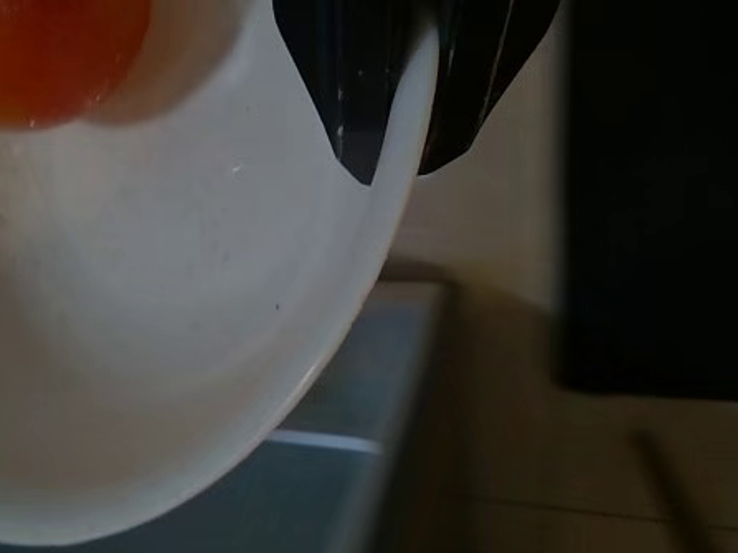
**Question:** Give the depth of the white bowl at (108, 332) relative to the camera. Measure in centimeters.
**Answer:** The camera is 13.6 centimetres from the white bowl at (108, 332).

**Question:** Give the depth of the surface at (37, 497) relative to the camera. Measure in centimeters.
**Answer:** The camera is 10.2 centimetres from the surface at (37, 497).

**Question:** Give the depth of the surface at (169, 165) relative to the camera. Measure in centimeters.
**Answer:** The camera is 13.9 centimetres from the surface at (169, 165).

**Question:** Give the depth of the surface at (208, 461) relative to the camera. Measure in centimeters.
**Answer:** The camera is 9.3 centimetres from the surface at (208, 461).

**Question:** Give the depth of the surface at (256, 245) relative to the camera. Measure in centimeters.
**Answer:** The camera is 12.9 centimetres from the surface at (256, 245).

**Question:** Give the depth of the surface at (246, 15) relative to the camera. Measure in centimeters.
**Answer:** The camera is 13.0 centimetres from the surface at (246, 15).

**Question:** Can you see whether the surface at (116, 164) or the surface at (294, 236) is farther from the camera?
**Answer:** The surface at (116, 164) is the more distant one.

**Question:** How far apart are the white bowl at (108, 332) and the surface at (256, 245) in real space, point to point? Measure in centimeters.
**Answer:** I get 3.8 centimetres.

